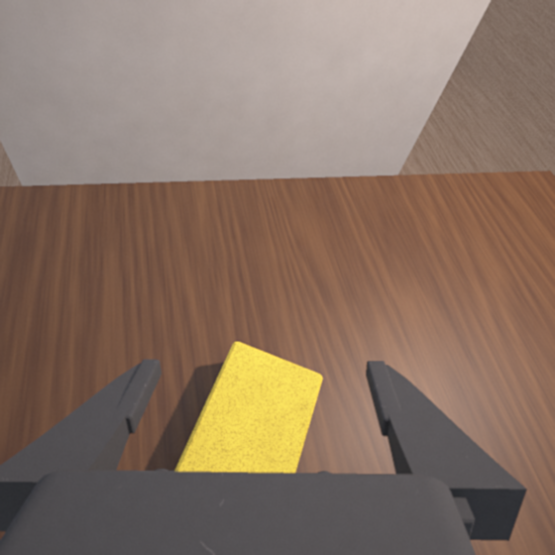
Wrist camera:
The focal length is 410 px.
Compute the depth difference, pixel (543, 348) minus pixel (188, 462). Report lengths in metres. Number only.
0.125

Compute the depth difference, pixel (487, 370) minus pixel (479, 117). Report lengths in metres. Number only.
-1.974

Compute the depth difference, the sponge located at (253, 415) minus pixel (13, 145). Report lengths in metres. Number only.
-0.365

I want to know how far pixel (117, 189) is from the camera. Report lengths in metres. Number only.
0.370

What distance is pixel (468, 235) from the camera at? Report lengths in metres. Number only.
0.411

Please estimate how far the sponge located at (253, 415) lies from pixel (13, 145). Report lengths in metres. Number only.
0.599

